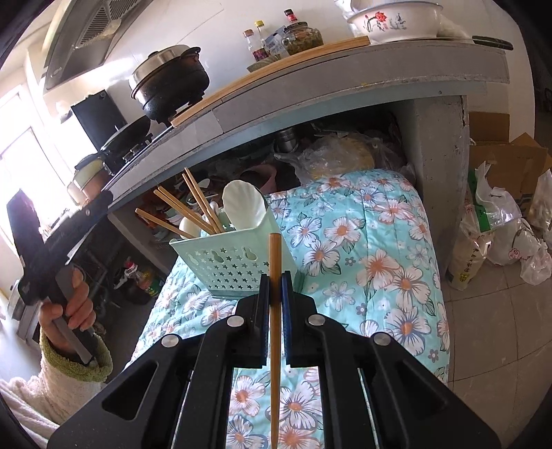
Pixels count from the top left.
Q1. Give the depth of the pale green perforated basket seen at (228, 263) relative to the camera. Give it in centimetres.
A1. 31.2

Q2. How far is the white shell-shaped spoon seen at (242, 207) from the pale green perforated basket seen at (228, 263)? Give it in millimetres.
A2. 87

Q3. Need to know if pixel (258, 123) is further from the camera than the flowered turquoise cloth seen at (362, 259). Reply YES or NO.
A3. YES

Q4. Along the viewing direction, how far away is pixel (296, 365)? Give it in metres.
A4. 0.067

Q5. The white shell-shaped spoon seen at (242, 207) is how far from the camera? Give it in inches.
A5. 11.5

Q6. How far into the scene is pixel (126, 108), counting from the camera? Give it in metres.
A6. 1.001

